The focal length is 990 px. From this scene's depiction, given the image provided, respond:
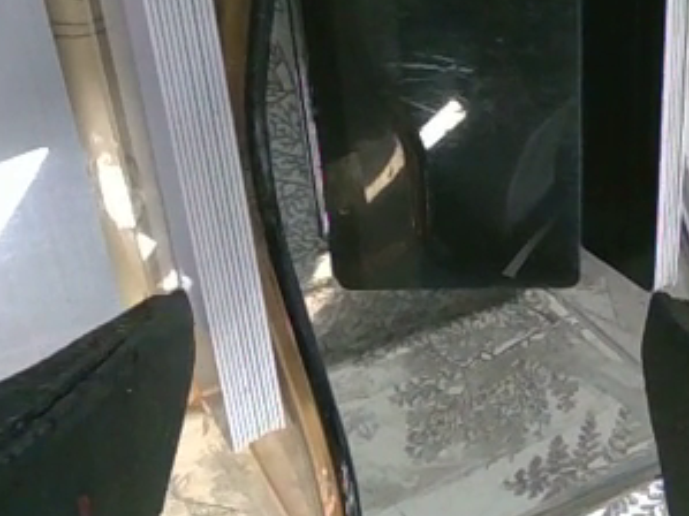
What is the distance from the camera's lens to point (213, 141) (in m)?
0.139

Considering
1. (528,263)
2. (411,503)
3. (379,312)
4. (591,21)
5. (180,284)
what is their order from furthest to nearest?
(411,503)
(379,312)
(528,263)
(591,21)
(180,284)

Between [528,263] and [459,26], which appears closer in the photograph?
[459,26]

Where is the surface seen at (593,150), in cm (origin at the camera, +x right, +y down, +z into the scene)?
(4.9, -2.1, 19.0)

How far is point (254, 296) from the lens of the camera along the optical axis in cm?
15.4

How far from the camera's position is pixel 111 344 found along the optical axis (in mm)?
119

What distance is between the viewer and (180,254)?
5.94 inches

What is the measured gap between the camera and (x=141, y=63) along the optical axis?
13.8cm

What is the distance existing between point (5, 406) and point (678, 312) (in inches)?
3.27

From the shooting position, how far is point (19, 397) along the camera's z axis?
0.336 feet

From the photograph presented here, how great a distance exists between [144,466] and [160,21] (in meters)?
0.056

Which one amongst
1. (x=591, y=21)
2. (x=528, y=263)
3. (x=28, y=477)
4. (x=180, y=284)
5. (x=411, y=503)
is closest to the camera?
(x=28, y=477)

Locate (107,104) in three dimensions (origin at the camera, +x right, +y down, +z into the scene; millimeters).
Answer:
(-43, -29, 187)

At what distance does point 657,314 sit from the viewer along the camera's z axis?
5.42 inches

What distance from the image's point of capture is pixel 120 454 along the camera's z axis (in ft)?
0.383

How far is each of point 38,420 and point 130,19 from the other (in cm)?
6.4

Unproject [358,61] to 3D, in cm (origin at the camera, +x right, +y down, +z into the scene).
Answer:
(0.3, -3.8, 19.1)

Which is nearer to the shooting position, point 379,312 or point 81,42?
point 81,42

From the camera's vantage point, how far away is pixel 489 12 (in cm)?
18.1

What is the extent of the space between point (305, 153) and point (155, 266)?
0.038 metres

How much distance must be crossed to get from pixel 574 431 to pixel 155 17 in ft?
0.651

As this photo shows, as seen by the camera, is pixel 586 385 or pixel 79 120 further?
pixel 586 385
